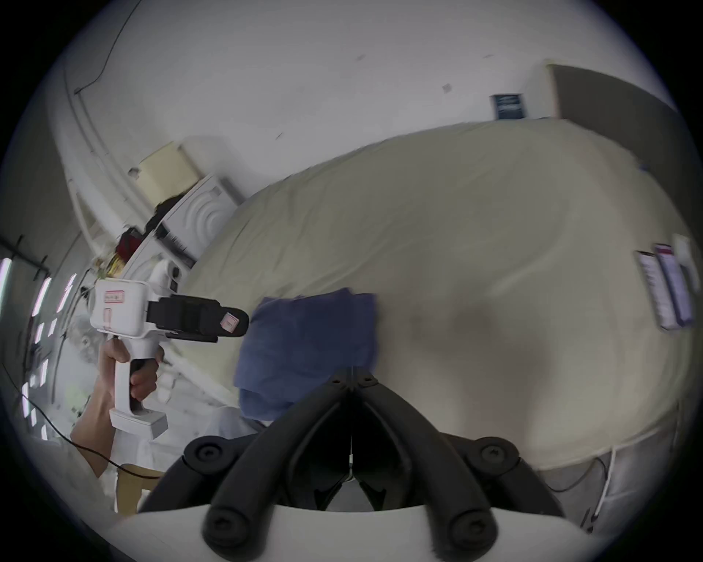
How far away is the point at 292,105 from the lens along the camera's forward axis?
852 mm

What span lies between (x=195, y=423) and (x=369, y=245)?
1.747 metres

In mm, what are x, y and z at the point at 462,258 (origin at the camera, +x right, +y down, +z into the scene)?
(164, -34, 278)

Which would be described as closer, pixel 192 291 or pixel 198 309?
pixel 198 309

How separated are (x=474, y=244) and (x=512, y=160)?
1.099 ft

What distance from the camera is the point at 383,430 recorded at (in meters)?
0.060

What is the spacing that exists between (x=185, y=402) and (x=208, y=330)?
182.6cm

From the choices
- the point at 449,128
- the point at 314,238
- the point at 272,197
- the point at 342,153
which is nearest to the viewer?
the point at 314,238

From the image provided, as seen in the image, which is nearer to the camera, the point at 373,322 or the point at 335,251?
the point at 373,322

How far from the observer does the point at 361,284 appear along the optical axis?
333mm

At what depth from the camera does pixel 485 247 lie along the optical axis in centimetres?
27.0

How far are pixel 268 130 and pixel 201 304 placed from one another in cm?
131.1

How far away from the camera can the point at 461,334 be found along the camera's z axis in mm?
219

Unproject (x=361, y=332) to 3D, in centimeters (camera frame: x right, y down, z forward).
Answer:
(1.3, 6.7, 26.7)

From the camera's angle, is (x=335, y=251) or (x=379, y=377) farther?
(x=335, y=251)

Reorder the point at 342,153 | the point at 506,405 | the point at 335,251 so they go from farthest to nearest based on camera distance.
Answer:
1. the point at 342,153
2. the point at 335,251
3. the point at 506,405

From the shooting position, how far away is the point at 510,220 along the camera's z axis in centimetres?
27.4

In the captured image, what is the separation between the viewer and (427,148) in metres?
0.584

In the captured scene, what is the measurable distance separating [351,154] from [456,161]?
1.968 ft

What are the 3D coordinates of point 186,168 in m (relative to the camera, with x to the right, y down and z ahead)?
(-1.324, -0.907, 1.144)

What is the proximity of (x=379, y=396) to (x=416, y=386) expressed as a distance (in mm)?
161

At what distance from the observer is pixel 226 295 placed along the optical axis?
53.7 centimetres

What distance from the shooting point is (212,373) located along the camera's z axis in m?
0.384
